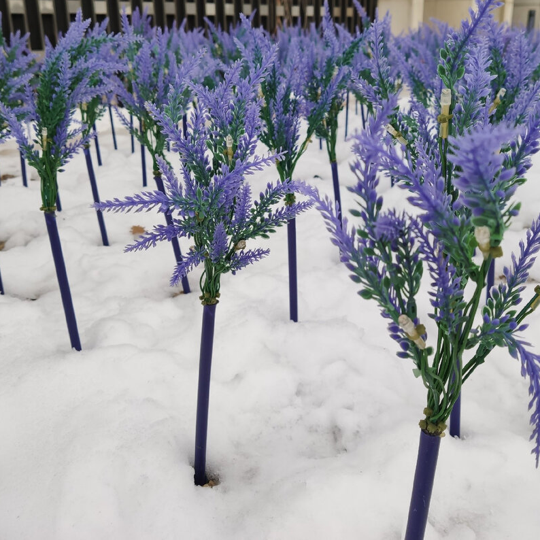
The plastic flower stake in snow near column 214, row 203 has a depth from the camera of 776mm.
Measured across, the plastic flower stake in snow near column 214, row 203 comes to 254mm.
The estimate for the length of the plastic flower stake in snow near column 214, row 203 is 522mm.
The range from the camera to the purple plastic stem near column 205, row 394 is 930mm.
distance from the purple plastic stem near column 205, row 394 to the plastic flower stake in snow near column 214, row 203 is roughly 310mm
